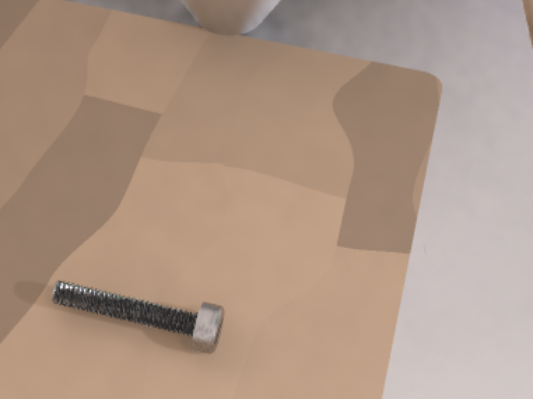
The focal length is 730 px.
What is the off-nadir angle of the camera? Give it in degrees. 42 deg
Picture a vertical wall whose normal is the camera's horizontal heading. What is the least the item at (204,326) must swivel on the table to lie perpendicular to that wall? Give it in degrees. 82 deg
